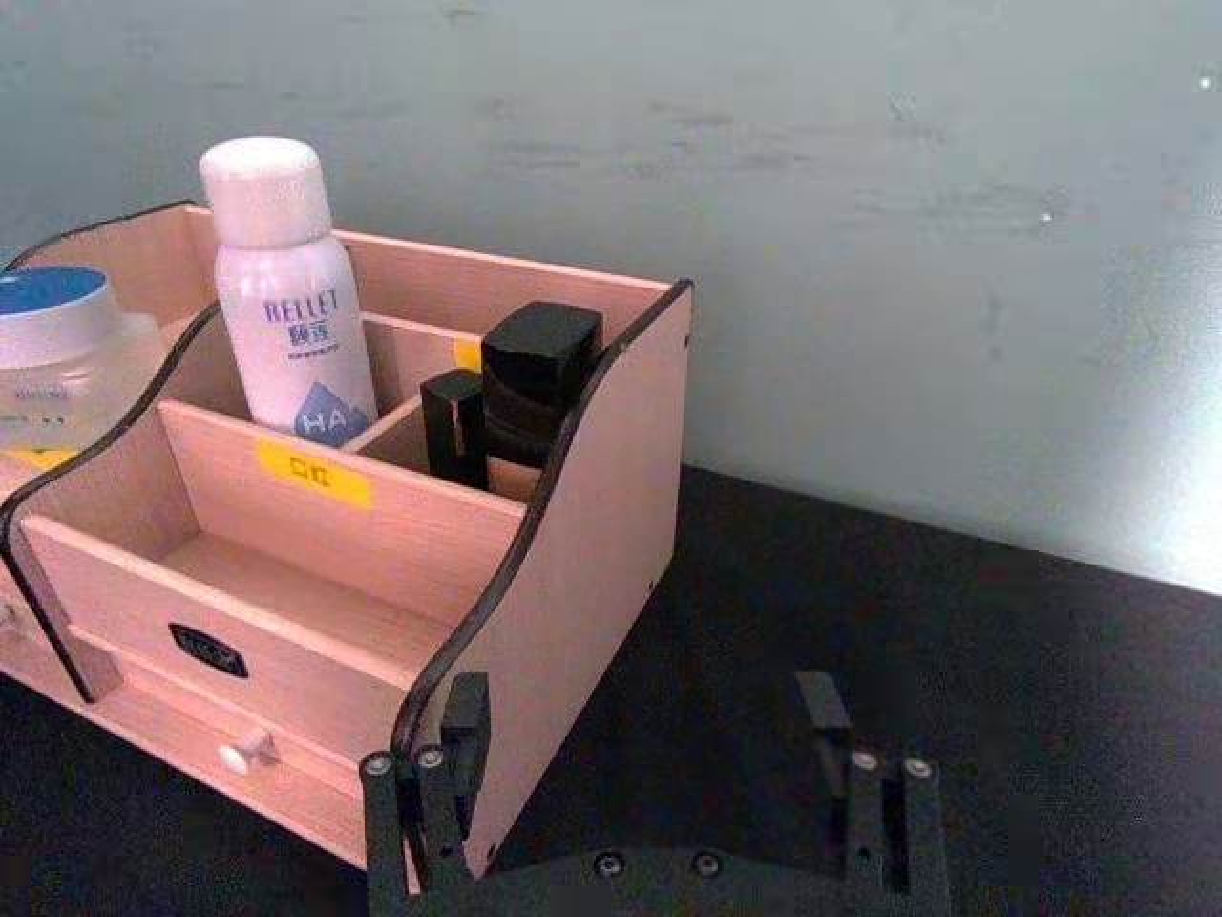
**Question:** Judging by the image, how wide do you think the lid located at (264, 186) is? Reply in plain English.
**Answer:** 3.3 cm wide.

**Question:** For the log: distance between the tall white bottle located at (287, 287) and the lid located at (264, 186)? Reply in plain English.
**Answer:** My estimate is 3.1 cm.

